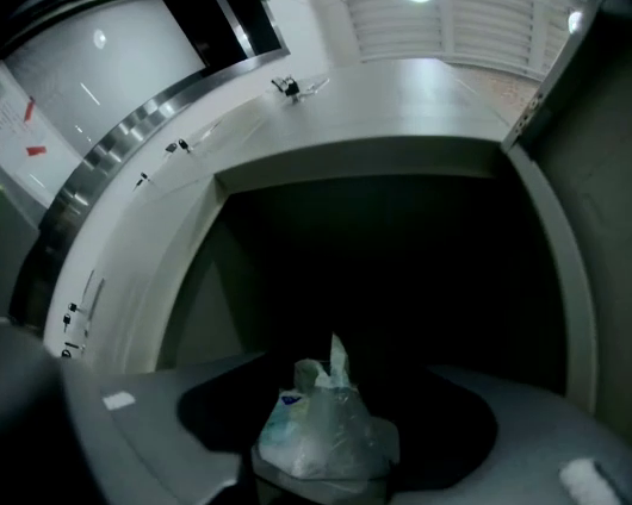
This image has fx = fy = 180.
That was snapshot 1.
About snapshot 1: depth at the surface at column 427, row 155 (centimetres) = 9.3
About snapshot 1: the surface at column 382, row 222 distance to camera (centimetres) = 14.6
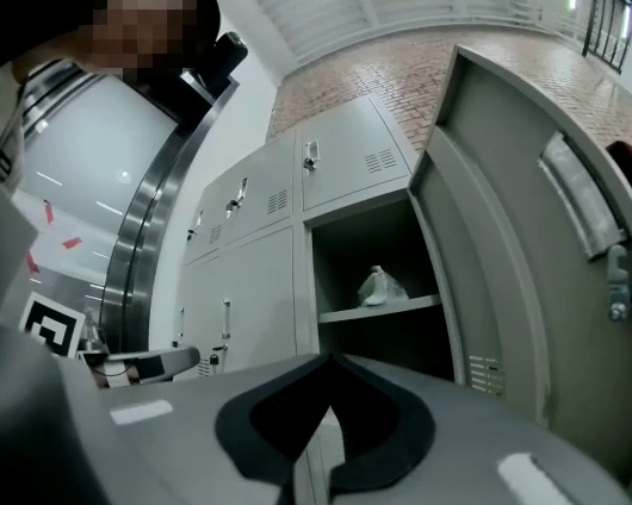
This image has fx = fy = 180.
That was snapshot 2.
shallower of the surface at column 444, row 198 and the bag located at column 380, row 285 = surface at column 444, row 198
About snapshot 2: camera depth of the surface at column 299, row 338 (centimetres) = 32.1
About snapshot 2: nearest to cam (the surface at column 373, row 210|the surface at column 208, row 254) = surface at column 373, row 210
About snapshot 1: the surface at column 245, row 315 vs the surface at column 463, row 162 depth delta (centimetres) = 12.0
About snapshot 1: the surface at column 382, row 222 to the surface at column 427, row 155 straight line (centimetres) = 6.5
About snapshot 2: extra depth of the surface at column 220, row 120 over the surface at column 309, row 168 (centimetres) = 64.8
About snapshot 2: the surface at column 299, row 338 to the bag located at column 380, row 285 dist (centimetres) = 18.9
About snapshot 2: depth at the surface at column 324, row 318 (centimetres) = 35.3
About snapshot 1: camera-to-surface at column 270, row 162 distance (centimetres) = 13.9
